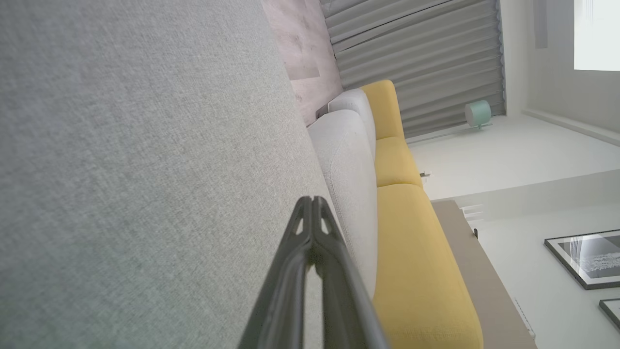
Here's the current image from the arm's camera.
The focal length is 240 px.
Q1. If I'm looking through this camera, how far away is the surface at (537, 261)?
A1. Approx. 1.42 m.

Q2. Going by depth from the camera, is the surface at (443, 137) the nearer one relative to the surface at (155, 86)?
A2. Nope.

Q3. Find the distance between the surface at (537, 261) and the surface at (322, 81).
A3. Approx. 2.12 m.

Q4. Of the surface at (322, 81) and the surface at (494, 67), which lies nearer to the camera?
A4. The surface at (322, 81).

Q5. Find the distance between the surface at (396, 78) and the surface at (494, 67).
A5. Approx. 1.21 m.

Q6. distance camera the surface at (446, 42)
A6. Approx. 2.93 m.

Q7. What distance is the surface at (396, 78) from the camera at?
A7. Approx. 3.23 m.

